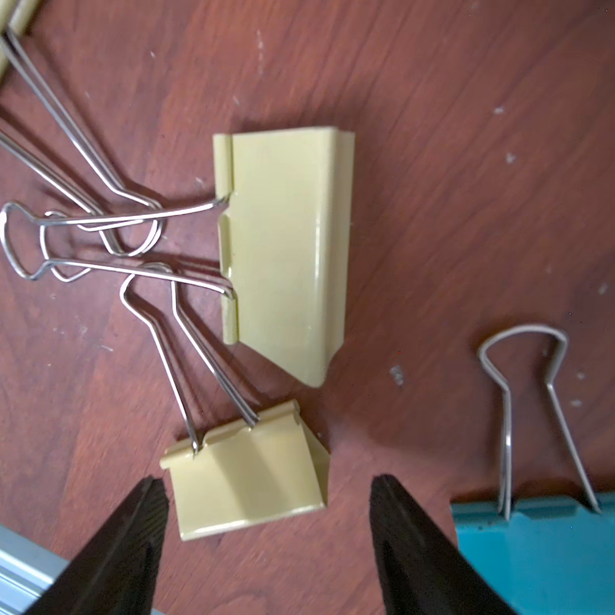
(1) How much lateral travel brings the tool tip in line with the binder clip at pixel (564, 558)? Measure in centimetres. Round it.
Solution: Right by 8 cm
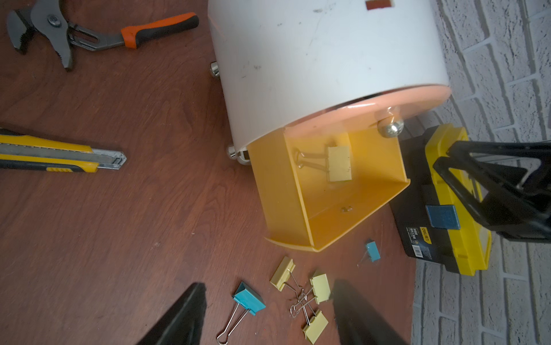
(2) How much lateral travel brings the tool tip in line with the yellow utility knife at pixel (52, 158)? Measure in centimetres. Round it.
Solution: Left by 22 cm
